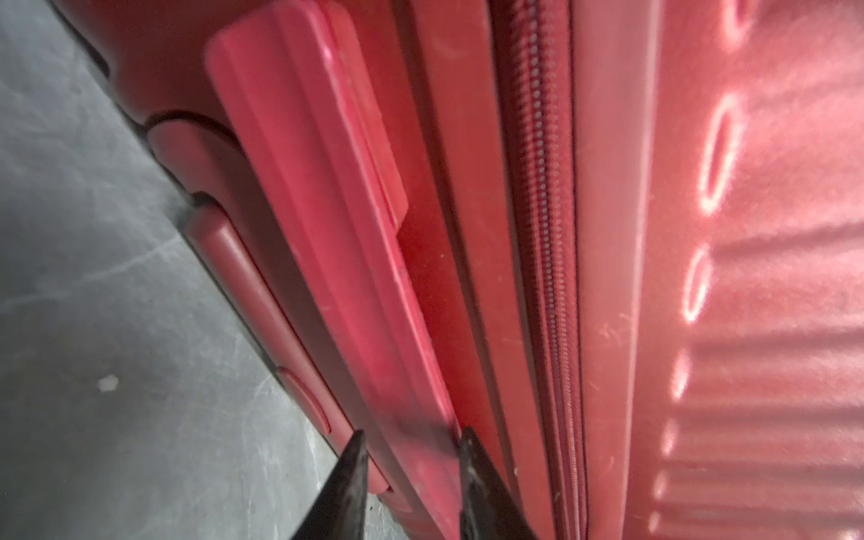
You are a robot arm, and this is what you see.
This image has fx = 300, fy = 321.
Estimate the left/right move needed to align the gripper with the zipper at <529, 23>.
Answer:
20 mm to the right
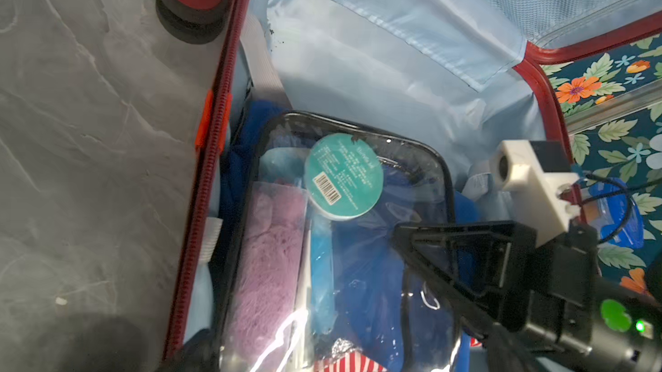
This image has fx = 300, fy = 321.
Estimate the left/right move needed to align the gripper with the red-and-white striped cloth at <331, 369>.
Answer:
12 mm to the left
